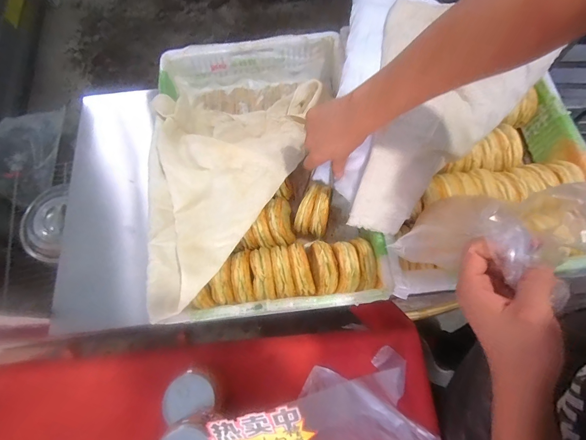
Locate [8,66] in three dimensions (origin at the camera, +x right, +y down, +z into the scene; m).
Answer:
(-1.575, -0.846, 1.763)

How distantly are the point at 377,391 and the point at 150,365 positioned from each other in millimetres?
508

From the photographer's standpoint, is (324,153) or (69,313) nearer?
(324,153)

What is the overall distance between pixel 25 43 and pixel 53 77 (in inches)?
8.91

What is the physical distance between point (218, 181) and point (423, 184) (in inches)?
14.44

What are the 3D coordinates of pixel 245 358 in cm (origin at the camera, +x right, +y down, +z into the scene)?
(-10.1, 29.2, 67.4)

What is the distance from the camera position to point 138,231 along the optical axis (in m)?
0.883

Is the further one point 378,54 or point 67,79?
point 67,79

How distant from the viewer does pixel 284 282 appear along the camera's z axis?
0.572 meters

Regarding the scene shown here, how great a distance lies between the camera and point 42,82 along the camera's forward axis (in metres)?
1.937

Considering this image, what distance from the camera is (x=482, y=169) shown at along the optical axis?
0.626 m

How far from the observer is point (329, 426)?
0.661 meters

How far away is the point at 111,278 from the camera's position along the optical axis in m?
0.769

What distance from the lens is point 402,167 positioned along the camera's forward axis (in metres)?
0.511

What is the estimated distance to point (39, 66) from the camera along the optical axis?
1.949 metres

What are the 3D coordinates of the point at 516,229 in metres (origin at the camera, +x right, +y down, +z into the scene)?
(0.204, 0.009, 0.291)

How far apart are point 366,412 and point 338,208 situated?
435 millimetres

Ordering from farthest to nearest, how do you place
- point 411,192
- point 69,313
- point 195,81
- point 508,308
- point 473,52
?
point 195,81, point 69,313, point 411,192, point 473,52, point 508,308

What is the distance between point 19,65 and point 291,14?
165.9 centimetres

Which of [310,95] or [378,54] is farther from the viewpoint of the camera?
[310,95]

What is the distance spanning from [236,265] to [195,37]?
5.710ft

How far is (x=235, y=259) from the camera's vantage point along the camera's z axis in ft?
1.897

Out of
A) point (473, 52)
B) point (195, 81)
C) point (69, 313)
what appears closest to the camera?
point (473, 52)
